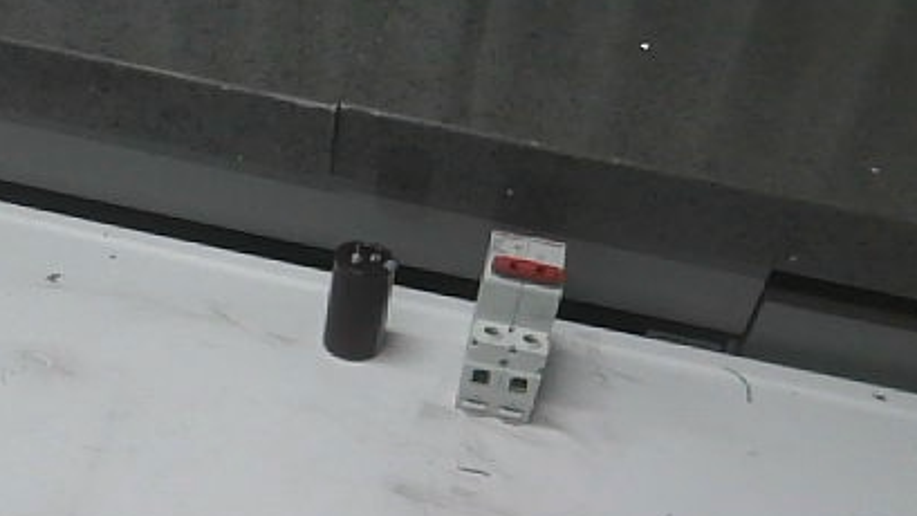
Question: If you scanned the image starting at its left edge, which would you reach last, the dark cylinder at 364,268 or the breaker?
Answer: the breaker

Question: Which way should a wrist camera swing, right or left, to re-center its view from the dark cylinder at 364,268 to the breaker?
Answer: right

